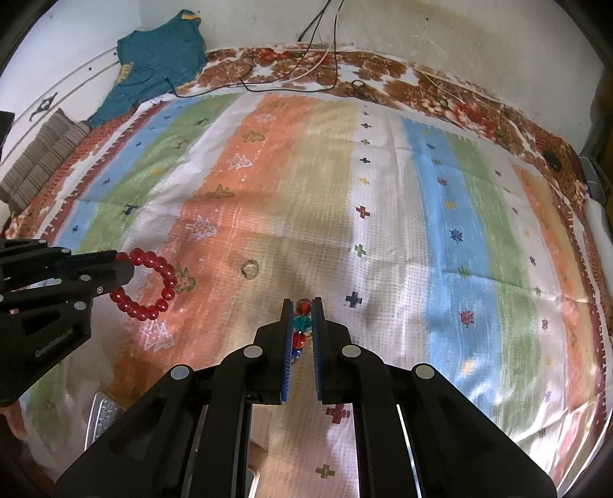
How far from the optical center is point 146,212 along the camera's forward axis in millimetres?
271

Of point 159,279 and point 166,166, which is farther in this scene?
point 166,166

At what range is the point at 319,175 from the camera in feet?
1.040

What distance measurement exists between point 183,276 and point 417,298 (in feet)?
0.831

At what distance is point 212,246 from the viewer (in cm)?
25.4

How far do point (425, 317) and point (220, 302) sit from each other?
0.687ft

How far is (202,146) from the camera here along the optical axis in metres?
0.351

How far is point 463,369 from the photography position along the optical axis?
184 millimetres

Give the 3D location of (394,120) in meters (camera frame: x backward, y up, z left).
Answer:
(-0.434, 0.287, -0.196)

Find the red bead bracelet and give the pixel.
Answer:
(153, 284)

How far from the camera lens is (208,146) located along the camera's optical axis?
351 mm

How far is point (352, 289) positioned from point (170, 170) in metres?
0.326

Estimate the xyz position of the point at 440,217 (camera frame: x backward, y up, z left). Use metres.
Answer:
(-0.289, 0.046, -0.189)

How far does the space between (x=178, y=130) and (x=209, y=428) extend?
50.9 cm

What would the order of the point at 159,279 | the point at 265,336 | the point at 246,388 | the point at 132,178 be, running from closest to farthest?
the point at 246,388
the point at 265,336
the point at 159,279
the point at 132,178

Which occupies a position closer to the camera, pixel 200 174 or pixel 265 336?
pixel 265 336

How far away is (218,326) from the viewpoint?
0.208 meters

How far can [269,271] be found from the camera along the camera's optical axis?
0.240 meters
